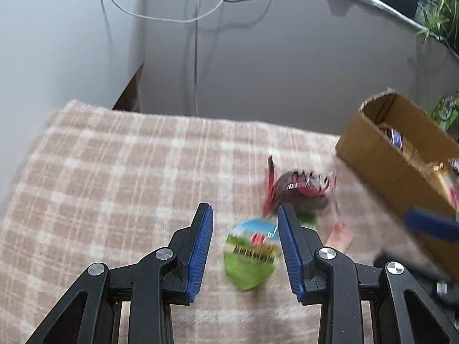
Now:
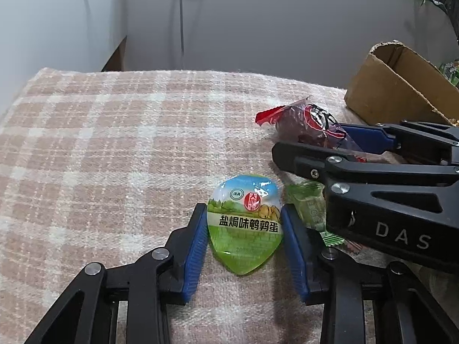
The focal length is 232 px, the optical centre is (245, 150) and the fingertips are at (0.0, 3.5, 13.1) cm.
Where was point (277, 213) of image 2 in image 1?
[276, 248]
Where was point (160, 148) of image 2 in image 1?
[181, 188]
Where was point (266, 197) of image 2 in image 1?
[269, 237]
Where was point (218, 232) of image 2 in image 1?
[231, 257]
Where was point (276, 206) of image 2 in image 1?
[276, 244]
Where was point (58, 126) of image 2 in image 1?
[93, 160]
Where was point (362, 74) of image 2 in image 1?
[351, 129]
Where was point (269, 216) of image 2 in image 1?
[269, 251]
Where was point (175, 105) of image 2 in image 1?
[192, 152]
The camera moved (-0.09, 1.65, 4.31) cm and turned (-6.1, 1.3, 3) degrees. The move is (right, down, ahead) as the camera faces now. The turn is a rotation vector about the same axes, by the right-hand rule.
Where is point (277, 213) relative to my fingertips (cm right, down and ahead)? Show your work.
In image 1: (276, 248)
Lens distortion: too large to triangulate
Depth ≈ 11.4 cm
Right of the camera = (x − centre x) × depth ÷ focal length = (277 − 245) × 11.4 ÷ 232 = 1.6 cm
Down from the camera = (y − centre y) × depth ÷ focal length = (213 − 150) × 11.4 ÷ 232 = 3.1 cm
From the fingertips = (right, down, depth) − fingertips = (1.6, 3.1, 11.4) − (0.0, 3.5, 13.1) = (1.6, -0.4, -1.7) cm
Between the fingers? yes
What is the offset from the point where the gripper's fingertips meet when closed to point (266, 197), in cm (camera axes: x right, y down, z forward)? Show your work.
In image 1: (269, 237)
Lens distortion: small
Without the rotation = (269, 237) rotated by (6.1, -1.3, -3) degrees = (267, 208)
Disparity in y = 208 − 197 = 11 px
Pixels from centre = 208 − 150 = 58 px
Depth = (focal length × move down − pixels from centre × move ahead) ÷ disparity = (232 × 1.65 − 58 × 4.31) ÷ 11 = (382.8 − 249.98) ÷ 11 = 132.82 ÷ 11 = 12.1 cm
Right of the camera = (x − centre x) × depth ÷ focal length = (266 − 245) × 12.1 ÷ 232 = 1.1 cm
Down from the camera = (y − centre y) × depth ÷ focal length = (197 − 150) × 12.1 ÷ 232 = 2.5 cm
From the fingertips = (right, down, depth) − fingertips = (1.1, 2.5, 12.1) − (0.0, 3.5, 13.1) = (1.1, -1.0, -1.0) cm
Between the fingers? maybe
